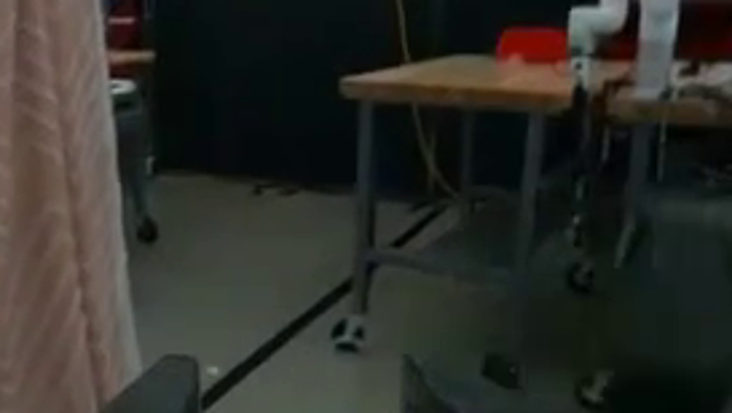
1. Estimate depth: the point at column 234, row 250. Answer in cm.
Maybe 440.9 cm.
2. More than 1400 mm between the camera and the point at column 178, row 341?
Yes.
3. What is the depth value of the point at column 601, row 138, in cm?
313.2 cm.
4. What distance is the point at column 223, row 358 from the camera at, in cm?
Its depth is about 316.7 cm.
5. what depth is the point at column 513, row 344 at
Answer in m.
The depth is 3.113 m.
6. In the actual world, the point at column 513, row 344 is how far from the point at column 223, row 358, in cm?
About 103.5 cm.
